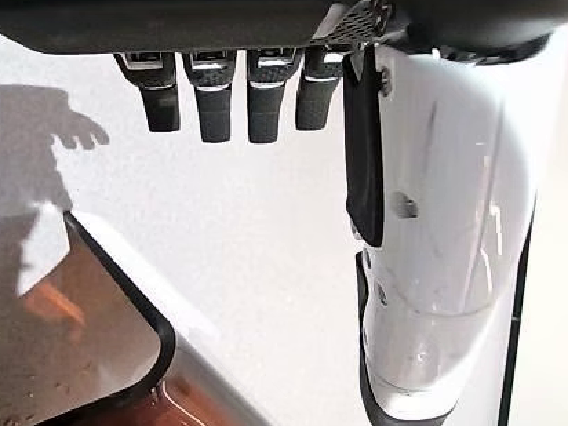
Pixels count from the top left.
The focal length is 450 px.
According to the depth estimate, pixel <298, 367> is 840mm from the camera.
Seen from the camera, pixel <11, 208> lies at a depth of 483mm.
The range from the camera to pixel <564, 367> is 1232mm.
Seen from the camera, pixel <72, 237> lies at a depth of 509mm.
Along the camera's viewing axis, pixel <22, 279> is 499mm out.
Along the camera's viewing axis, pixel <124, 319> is 306mm out.
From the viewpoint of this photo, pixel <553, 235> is 1187mm away.
